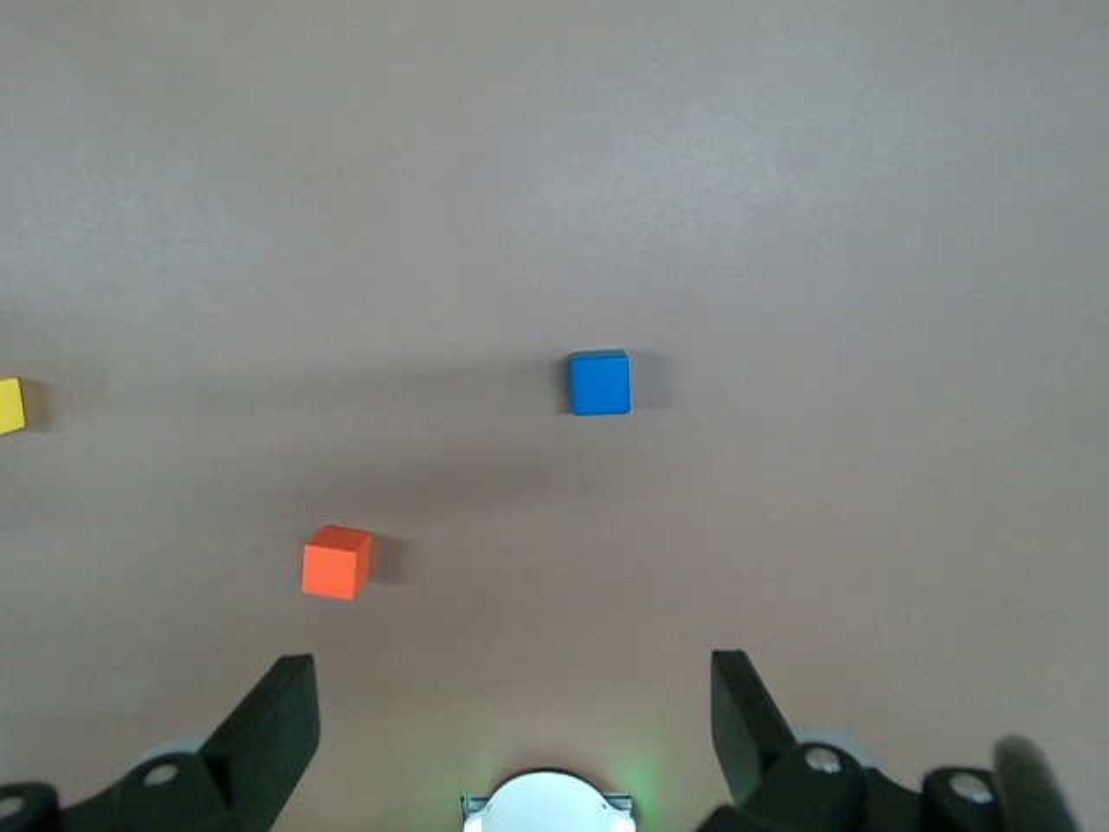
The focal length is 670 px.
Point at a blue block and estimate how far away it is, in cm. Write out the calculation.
Pixel: (602, 371)
Edge pixels: (598, 350), (601, 414)
Apparent span = √((601 − 598)² + (414 − 350)²) = 64 px
Actual span ≈ 5.5 cm
Depth = focal length × actual span / apparent span = 670 × 5.5 / 64 = 57.6 cm
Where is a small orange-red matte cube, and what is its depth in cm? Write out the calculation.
Pixel: (337, 555)
Edge pixels: (335, 596), (339, 527)
Apparent span = √((339 − 335)² + (596 − 527)²) = 69 px
Actual span ≈ 6.6 cm
Depth = focal length × actual span / apparent span = 670 × 6.6 / 69 = 64.1 cm
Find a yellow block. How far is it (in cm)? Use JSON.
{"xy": [12, 416], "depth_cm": 63.7}
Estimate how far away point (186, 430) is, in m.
0.65
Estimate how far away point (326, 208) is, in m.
0.60
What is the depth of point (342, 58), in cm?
56.6
